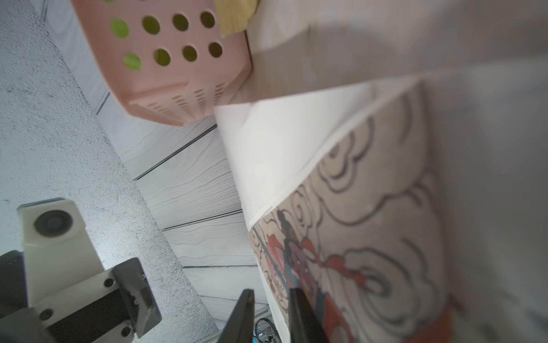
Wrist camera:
**Is pixel 302,15 nearer the camera than pixel 75,153, or is it the reverse?
a. pixel 302,15
b. pixel 75,153**
a

**Is pixel 217,215 nearer the camera than pixel 257,298, or is it the reverse?
a. pixel 257,298
b. pixel 217,215**
b

**Is pixel 63,158 nearer the camera than pixel 94,12, or is it the reverse?
a. pixel 63,158
b. pixel 94,12**
b

**How far does the camera sit from pixel 169,49?
a. 10.6 cm
b. 4.8 cm**
a

**Give the 3D distance separating pixel 94,12 and pixel 75,153.
a. 40.6 cm
b. 28.4 cm**
a

**Estimate how far pixel 169,49 lies from pixel 63,158 in the physical scene.
a. 189.3 cm
b. 90.3 cm
c. 20.5 cm
d. 43.0 cm**
d

**Say how far pixel 302,15 is from pixel 217,215.
a. 48.6 cm
b. 33.8 cm**
a

